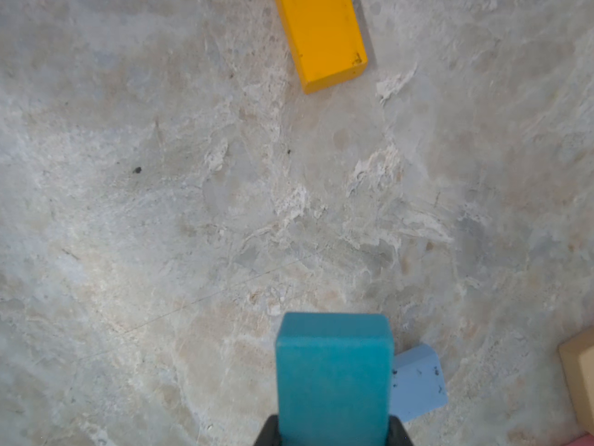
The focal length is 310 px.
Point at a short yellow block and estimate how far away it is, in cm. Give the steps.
Pixel: (314, 6)
Edges: (287, 38), (355, 17)
Span in the image = √((355 - 287)² + (38 - 17)²) = 71 px
True span ≈ 3.0 cm
Depth = focal length · true span / span in the image = 310 · 3.0 / 71 = 13.1 cm
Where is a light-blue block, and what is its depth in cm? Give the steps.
Pixel: (333, 348)
Edges: (279, 415), (388, 418)
Span in the image = √((388 - 279)² + (418 - 415)²) = 109 px
True span ≈ 2.9 cm
Depth = focal length · true span / span in the image = 310 · 2.9 / 109 = 8.2 cm
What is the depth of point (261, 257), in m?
0.152
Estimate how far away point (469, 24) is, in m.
0.157
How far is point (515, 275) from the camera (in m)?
0.183
